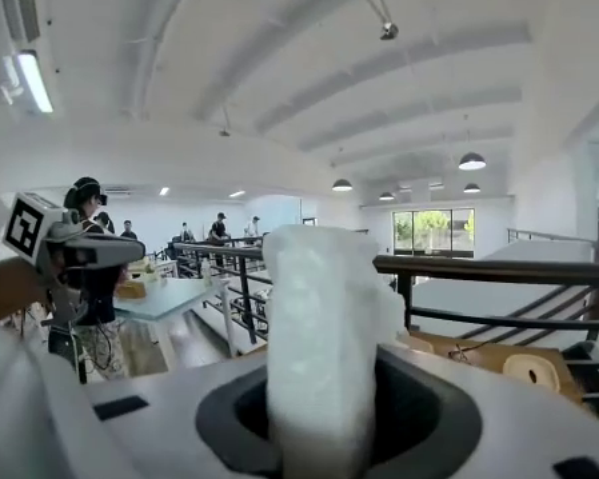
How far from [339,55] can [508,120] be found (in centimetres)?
402.1

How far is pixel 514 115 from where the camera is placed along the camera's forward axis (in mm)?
2381

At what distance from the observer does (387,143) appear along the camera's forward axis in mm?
4997

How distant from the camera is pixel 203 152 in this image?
4705 millimetres

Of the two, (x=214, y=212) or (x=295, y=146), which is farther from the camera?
(x=214, y=212)

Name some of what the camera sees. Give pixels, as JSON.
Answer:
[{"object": "tissue", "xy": [318, 348]}]

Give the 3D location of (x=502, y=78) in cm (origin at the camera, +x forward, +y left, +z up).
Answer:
(177.7, -322.1, 284.4)

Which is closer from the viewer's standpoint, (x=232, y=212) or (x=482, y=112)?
(x=482, y=112)

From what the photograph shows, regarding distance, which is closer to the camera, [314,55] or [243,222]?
[314,55]

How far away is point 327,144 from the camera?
503.7 cm

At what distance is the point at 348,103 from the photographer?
3.614 m

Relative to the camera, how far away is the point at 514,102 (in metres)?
1.960

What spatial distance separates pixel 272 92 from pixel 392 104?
2430 millimetres

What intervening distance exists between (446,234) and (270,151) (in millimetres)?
5962

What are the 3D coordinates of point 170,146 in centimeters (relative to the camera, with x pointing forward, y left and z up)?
(430.9, 309.7, 213.3)

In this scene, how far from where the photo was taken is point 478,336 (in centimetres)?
144.0

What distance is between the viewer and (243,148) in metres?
5.030

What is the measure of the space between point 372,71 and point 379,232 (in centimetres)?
519.8
